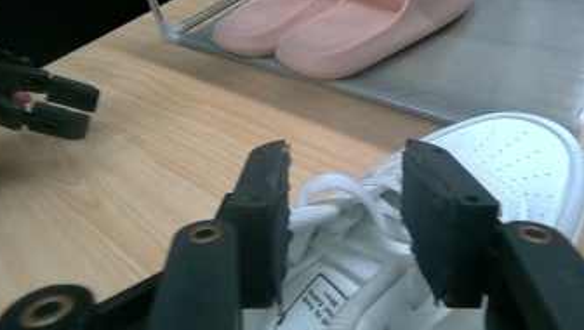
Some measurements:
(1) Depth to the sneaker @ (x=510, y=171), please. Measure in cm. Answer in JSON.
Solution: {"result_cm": 17.3}
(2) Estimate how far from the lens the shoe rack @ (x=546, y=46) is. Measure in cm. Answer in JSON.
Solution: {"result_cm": 32.2}
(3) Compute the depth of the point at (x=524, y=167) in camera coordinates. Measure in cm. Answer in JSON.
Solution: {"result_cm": 17.3}
